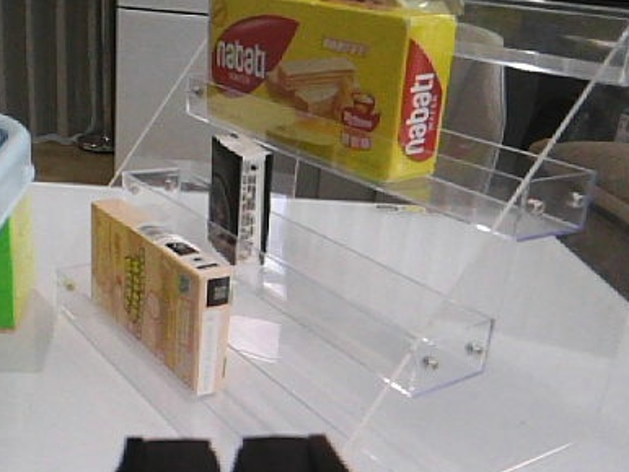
Looking at the picture, what's the actual width of the yellow box at pixel (341, 80)? A rough figure will do.
=> 9 cm
What's the depth of the yellow box at pixel (341, 80) in this frame? A rough figure will do.
=> 47 cm
